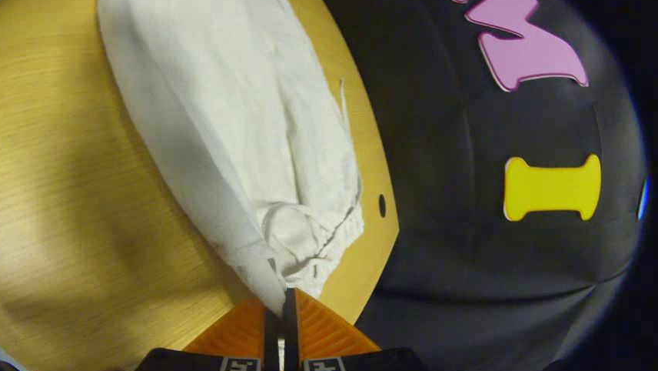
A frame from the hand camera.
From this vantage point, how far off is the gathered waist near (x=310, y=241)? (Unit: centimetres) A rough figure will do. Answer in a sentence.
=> In camera coordinates, the gathered waist near (x=310, y=241) has a depth of 24 centimeters.
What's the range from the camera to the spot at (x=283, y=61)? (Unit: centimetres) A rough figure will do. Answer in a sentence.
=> The z-distance from the camera to the spot at (x=283, y=61) is 25 centimeters.
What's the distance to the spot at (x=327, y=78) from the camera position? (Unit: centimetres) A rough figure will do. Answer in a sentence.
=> The distance from the camera to the spot at (x=327, y=78) comes out to 39 centimeters.
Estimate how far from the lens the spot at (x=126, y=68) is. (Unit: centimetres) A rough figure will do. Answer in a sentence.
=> The camera is separated from the spot at (x=126, y=68) by 9 centimeters.
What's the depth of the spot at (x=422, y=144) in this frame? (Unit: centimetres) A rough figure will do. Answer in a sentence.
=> From where the picture was taken, the spot at (x=422, y=144) is about 58 centimeters away.
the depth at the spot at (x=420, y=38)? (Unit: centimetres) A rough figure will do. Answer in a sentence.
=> The spot at (x=420, y=38) appears at a camera distance of 45 centimeters.
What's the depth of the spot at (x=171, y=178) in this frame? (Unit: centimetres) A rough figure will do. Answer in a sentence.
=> The distance between the lens and the spot at (x=171, y=178) is 12 centimeters.
